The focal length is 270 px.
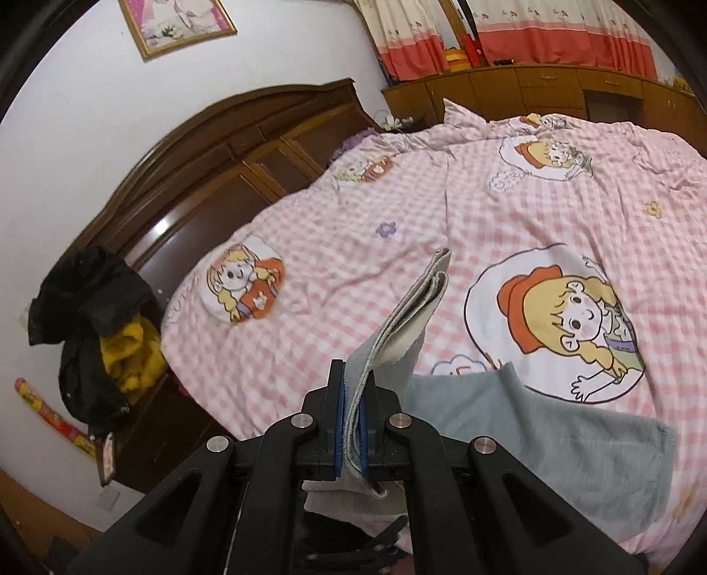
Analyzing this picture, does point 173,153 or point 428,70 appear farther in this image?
point 428,70

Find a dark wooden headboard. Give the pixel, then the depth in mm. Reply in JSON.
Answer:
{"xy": [229, 176], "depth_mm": 937}

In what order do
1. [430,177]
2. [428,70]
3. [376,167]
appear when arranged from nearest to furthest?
[430,177]
[376,167]
[428,70]

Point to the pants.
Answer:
[397, 335]

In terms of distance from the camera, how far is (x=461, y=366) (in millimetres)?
334

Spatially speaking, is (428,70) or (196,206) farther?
(428,70)

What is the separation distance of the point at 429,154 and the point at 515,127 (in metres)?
0.471

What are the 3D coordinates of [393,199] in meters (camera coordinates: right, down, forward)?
(0.106, -0.265, 0.702)

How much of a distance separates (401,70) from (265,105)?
4.652 ft

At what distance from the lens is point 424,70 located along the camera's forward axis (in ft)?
5.220

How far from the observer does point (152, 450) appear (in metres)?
0.535

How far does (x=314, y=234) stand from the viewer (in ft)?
2.372

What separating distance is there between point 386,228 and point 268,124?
977mm

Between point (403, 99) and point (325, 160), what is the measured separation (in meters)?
1.276

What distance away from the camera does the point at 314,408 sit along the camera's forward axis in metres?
0.089

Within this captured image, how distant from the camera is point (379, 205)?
27.76 inches

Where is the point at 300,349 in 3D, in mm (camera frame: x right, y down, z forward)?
(-95, 92, 469)

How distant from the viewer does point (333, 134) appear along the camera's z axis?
1308 mm

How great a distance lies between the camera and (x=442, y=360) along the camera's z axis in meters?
0.355
